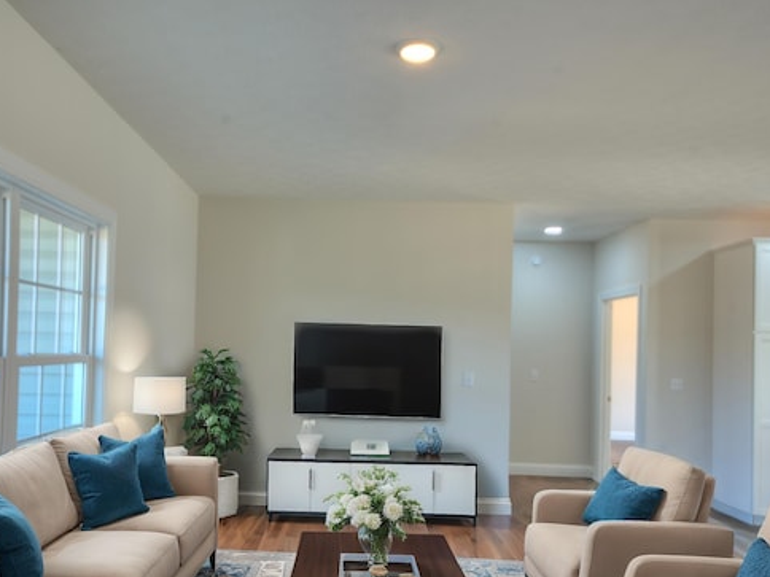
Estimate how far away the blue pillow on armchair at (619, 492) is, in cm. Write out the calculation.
Edge pixels: (591, 496), (665, 496)
Actual size: about 35.5 cm
Size in pixels = 665 - 591 = 74 px
Focal length: about 630 px
Distance = focal length * actual size / size in pixels = 630 * 35.5 / 74 = 302.2 cm
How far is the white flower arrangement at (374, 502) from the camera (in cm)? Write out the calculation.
Edge pixels: (325, 502), (420, 502)
Actual size: about 37.6 cm
Size in pixels = 420 - 325 = 95 px
Distance = focal length * actual size / size in pixels = 630 * 37.6 / 95 = 249.3 cm
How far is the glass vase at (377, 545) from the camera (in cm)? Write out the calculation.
Edge pixels: (371, 532), (371, 566)
Actual size: about 13.7 cm
Size in pixels = 566 - 532 = 34 px
Distance = focal length * actual size / size in pixels = 630 * 13.7 / 34 = 253.9 cm
